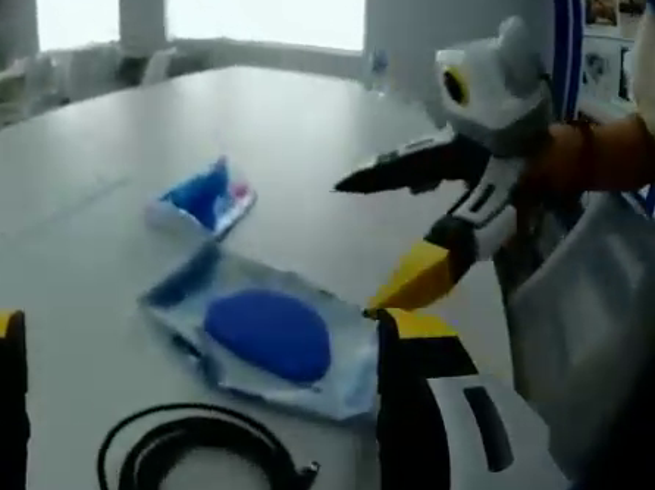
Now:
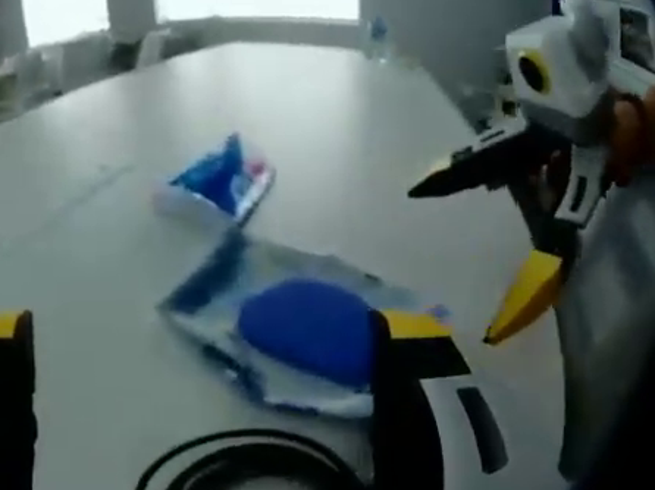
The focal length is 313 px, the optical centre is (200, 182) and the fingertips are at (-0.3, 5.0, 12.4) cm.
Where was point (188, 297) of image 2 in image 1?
[165, 294]
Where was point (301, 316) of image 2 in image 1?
[259, 319]
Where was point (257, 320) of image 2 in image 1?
[221, 319]
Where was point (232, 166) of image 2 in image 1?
[218, 187]
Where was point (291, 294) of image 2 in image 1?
[252, 300]
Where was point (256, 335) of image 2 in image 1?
[218, 330]
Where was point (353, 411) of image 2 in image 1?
[295, 401]
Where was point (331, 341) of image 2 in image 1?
[282, 342]
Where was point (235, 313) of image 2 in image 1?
[204, 310]
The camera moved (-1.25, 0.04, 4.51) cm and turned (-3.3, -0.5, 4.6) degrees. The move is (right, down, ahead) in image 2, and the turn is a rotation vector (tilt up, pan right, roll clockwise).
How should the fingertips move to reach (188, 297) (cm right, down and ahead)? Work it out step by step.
Same point in image 1: (165, 294)
Lens distortion: too large to triangulate
Depth ≈ 21.3 cm
Right of the camera ≈ -0.9 cm
Down from the camera ≈ 8.2 cm
From the fingertips = (right, down, depth) − fingertips = (-0.9, 8.2, 21.3) − (-0.3, 5.0, 12.4) = (-0.6, 3.2, 8.9) cm
If I closed now, would that point be between the fingertips? no
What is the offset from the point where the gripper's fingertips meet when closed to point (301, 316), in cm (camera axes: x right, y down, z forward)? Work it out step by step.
Same point in image 1: (259, 319)
Lens distortion: too large to triangulate
Depth ≈ 19.9 cm
Right of the camera ≈ 7.2 cm
Down from the camera ≈ 9.5 cm
From the fingertips = (right, down, depth) − fingertips = (7.2, 9.5, 19.9) − (-0.3, 5.0, 12.4) = (7.5, 4.5, 7.5) cm
If I closed now, would that point be between the fingertips? no
